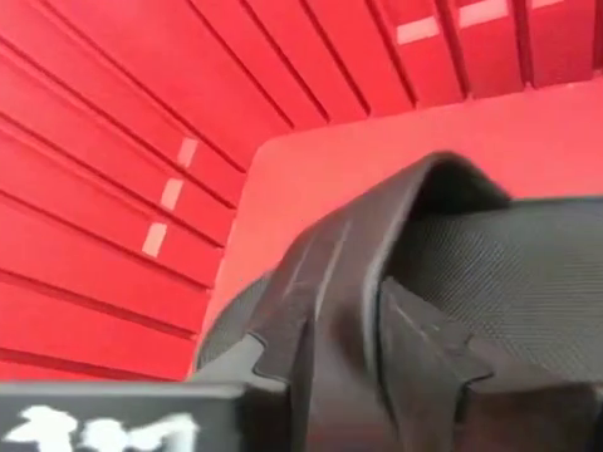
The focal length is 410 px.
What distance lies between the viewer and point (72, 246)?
0.20m

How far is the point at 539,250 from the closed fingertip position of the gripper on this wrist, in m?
0.10

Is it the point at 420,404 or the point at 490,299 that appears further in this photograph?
the point at 490,299

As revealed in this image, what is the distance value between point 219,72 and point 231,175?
0.07 metres

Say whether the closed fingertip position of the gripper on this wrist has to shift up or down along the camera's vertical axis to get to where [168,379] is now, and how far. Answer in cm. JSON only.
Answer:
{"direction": "down", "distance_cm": 7.6}

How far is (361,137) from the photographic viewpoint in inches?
10.61

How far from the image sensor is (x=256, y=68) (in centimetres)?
25.1

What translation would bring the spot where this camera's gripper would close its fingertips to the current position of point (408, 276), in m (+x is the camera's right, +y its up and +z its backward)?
(0.033, -0.002, -0.057)

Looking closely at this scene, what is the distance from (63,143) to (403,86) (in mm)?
188

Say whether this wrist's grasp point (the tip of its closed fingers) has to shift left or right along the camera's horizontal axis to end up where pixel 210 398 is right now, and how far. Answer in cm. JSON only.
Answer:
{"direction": "left", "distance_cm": 1.9}

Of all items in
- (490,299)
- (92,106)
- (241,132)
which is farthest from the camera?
(241,132)

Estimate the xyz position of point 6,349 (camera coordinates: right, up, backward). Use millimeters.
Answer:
(-132, -55, -180)

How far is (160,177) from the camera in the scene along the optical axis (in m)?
0.24

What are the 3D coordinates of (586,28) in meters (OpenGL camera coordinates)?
(0.130, 0.090, -0.183)

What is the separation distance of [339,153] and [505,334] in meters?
0.16

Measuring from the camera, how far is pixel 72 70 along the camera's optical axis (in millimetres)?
201

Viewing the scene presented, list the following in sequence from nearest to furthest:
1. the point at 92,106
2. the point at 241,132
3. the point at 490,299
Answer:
1. the point at 490,299
2. the point at 92,106
3. the point at 241,132

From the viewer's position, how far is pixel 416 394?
0.07m

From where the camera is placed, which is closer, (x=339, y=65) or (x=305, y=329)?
(x=305, y=329)

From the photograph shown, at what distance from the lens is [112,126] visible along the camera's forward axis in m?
0.22

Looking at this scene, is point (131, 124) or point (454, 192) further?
point (131, 124)

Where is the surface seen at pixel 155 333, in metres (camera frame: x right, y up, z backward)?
(-0.087, -0.064, -0.241)

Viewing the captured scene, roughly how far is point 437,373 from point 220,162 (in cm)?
24.1

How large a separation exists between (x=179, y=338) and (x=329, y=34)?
0.20 meters

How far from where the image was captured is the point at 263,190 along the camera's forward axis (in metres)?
0.29

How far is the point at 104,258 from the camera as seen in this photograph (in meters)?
0.22

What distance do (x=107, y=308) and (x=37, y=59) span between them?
127 millimetres
